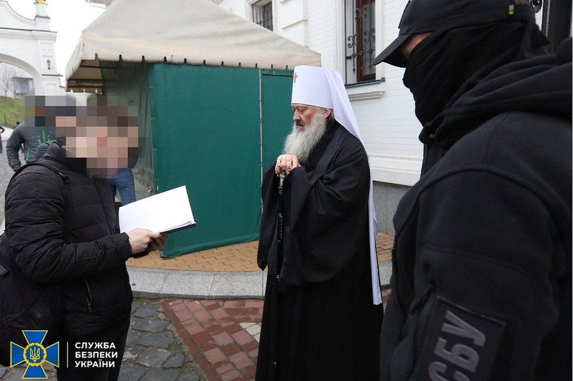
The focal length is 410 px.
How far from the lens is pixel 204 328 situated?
3529 mm

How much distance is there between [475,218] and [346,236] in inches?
65.0

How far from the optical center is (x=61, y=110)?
5.93 feet

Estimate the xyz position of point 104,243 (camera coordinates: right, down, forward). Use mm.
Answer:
(-758, 220, 1720)

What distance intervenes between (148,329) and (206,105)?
111 inches

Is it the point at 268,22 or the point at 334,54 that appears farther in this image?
the point at 268,22

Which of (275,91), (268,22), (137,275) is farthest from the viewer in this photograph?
(268,22)

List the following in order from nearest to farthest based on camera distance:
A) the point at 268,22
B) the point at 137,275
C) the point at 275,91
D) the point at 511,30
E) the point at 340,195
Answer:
the point at 511,30 → the point at 340,195 → the point at 137,275 → the point at 275,91 → the point at 268,22

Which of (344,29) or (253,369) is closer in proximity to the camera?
(253,369)

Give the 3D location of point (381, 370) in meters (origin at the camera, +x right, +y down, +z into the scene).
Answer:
(0.26, 0.49, 1.13)

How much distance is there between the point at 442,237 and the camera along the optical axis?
31.0 inches

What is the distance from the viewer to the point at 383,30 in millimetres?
5660

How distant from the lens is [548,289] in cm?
73

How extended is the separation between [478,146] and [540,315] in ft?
1.05

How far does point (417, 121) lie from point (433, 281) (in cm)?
480

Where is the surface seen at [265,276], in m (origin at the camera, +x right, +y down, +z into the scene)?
(-0.23, 0.92, 4.43)

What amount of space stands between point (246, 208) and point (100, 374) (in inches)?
149

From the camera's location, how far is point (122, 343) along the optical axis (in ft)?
6.90

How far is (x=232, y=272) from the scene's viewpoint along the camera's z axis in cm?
461

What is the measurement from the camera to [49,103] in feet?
6.31

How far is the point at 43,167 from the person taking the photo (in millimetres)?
1675

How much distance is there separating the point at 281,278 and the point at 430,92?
143 centimetres

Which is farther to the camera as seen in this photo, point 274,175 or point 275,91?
point 275,91
